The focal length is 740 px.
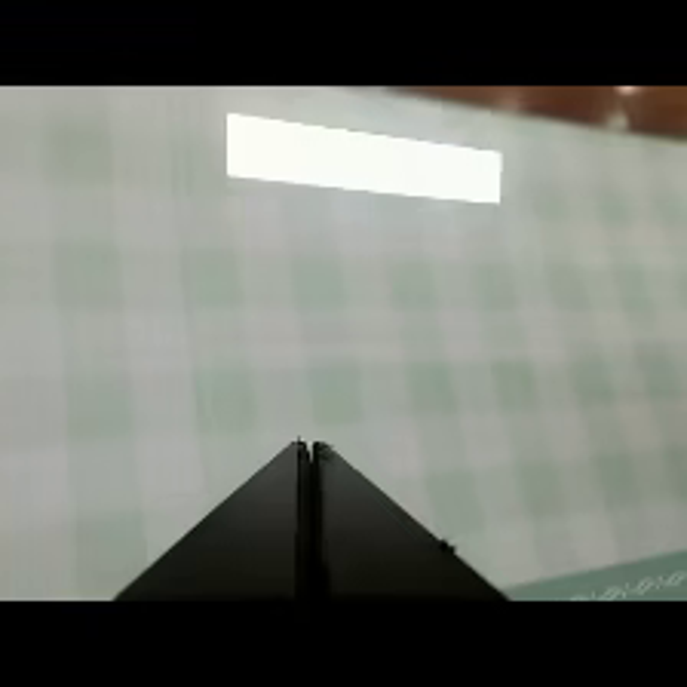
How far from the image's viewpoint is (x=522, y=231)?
2.035ft

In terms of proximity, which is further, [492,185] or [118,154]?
[492,185]

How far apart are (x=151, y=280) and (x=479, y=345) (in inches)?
9.94

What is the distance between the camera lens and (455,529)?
50.8 cm

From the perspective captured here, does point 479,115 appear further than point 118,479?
Yes

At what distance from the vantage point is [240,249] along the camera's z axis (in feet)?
1.642

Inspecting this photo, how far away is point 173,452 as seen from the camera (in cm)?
44.4

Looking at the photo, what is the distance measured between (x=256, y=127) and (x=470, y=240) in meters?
0.193

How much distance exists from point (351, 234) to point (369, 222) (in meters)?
0.021

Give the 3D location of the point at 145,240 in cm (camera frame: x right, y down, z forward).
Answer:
(-11.2, -7.4, 47.3)

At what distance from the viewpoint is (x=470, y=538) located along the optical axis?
0.511m

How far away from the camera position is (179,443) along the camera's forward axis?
1.469ft

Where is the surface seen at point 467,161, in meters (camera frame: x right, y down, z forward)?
(0.123, -0.163, 0.615)

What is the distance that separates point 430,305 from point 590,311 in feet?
0.531

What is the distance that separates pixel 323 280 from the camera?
0.522 meters

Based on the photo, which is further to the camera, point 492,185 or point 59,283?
point 492,185

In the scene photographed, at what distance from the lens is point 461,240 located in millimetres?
588

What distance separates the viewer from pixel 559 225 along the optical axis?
0.641m

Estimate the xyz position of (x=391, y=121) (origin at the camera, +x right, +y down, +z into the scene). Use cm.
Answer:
(5.6, -18.6, 58.5)

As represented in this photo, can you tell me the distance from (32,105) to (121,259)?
0.110 metres

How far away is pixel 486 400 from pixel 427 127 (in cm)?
22.8
